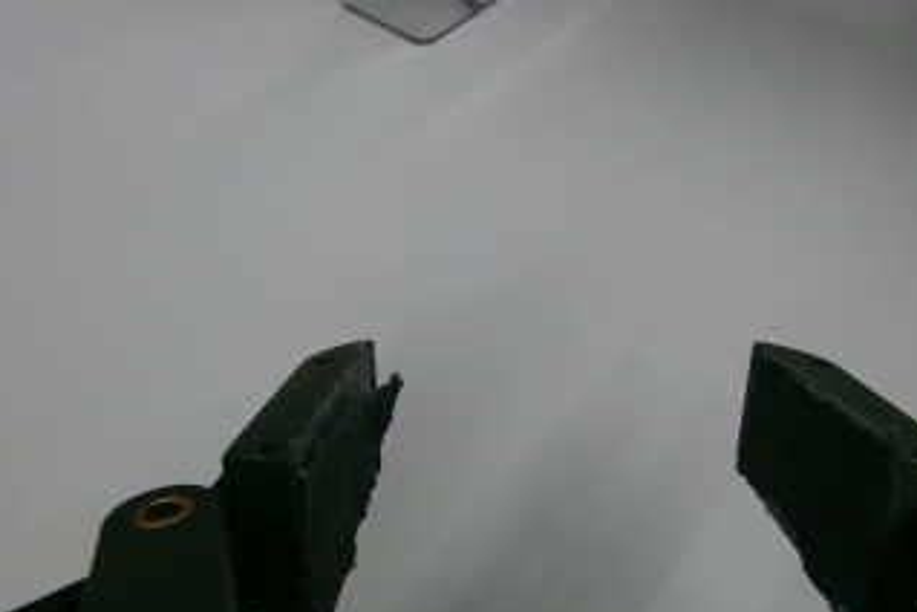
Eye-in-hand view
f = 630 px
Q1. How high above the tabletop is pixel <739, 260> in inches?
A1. 0.0 inches

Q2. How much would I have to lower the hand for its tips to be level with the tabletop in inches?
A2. 3.0 inches

